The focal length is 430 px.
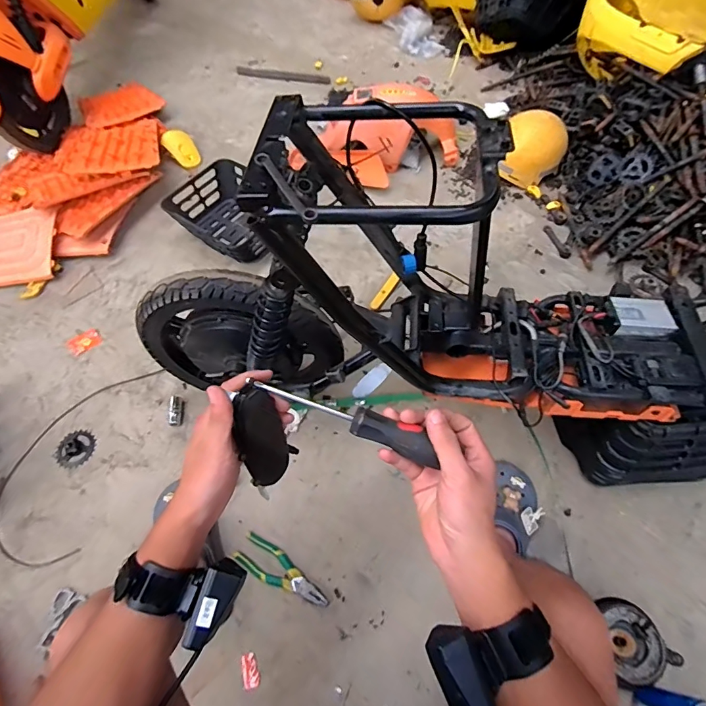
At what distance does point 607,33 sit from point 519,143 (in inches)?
14.89

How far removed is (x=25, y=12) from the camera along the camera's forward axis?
1327 millimetres

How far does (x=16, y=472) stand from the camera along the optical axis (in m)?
0.97

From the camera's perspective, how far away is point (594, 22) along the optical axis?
125.3cm

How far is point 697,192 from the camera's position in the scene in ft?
3.71

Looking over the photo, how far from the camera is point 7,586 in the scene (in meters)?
0.85

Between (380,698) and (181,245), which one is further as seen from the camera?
(181,245)

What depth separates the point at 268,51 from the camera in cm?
187.2

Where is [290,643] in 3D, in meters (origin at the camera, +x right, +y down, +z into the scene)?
(-0.113, 0.522, 0.773)

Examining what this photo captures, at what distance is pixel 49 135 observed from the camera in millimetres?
1506

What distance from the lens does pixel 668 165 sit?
1.18m

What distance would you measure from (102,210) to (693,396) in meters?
1.52

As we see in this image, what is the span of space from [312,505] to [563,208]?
43.17 inches

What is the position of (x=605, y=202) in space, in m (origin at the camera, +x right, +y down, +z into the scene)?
(0.705, -0.422, 1.204)

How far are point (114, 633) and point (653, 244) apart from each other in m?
1.37

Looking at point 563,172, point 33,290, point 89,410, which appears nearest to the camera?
point 89,410

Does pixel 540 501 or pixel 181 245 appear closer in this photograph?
pixel 540 501

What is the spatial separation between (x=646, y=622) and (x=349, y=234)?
3.651 ft

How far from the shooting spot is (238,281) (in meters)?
0.69

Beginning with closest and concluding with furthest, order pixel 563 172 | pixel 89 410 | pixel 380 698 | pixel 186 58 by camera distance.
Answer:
1. pixel 380 698
2. pixel 89 410
3. pixel 563 172
4. pixel 186 58

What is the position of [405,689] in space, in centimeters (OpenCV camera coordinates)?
(9.0, 57.4, 73.3)

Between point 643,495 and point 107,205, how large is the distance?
62.21 inches

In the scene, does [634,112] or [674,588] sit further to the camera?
[634,112]
